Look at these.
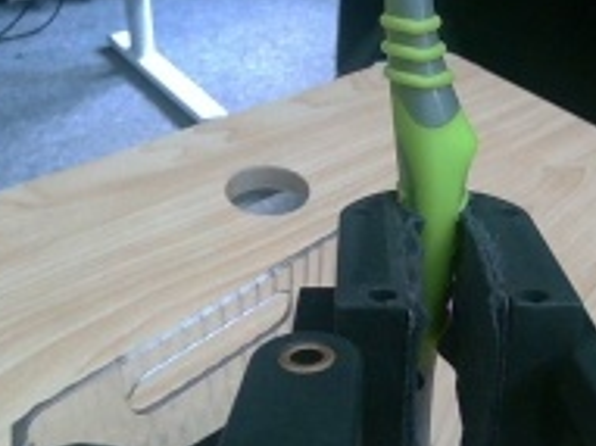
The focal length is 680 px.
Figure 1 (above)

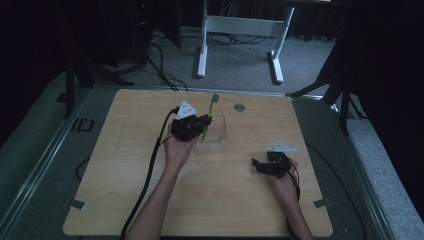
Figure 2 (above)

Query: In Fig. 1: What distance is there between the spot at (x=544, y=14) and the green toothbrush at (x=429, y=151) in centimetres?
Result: I get 130.8 centimeters.
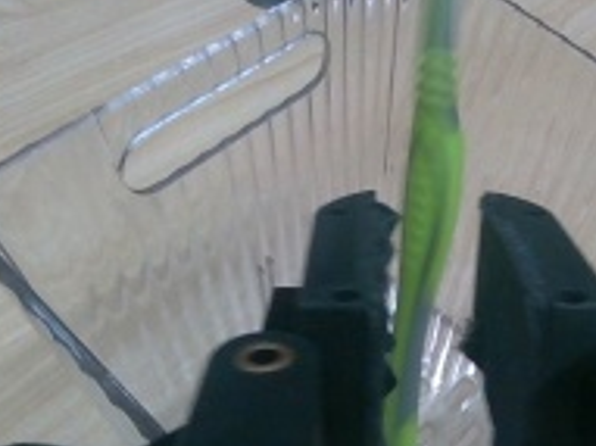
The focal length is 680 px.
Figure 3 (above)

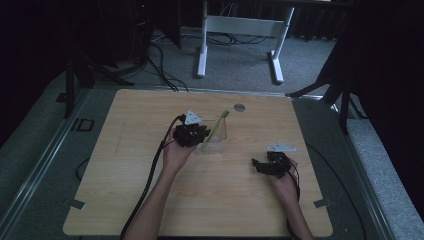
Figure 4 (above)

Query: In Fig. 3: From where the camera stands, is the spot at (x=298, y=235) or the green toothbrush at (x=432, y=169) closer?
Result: Closer: the green toothbrush at (x=432, y=169)
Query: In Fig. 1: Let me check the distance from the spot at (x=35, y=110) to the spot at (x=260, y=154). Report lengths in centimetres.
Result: Just about 132.3 centimeters.
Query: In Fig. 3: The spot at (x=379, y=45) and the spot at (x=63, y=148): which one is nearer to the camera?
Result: Going with the spot at (x=63, y=148).
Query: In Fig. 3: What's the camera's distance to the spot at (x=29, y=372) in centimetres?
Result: Approximately 21.7 centimeters.
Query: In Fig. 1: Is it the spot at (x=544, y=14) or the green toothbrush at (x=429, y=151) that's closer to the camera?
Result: I'd say the green toothbrush at (x=429, y=151).
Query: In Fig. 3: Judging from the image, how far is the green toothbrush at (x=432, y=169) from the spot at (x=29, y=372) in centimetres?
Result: About 16.6 centimeters apart.
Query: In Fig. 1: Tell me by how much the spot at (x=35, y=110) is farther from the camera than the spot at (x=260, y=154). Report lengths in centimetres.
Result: It's 117.4 centimeters deeper.
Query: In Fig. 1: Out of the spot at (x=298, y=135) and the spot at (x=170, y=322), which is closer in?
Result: the spot at (x=170, y=322)
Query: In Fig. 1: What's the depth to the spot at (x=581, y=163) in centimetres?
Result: I'd estimate 45.5 centimeters.
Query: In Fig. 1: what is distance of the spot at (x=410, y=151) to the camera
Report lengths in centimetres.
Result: That's 9.7 centimeters.
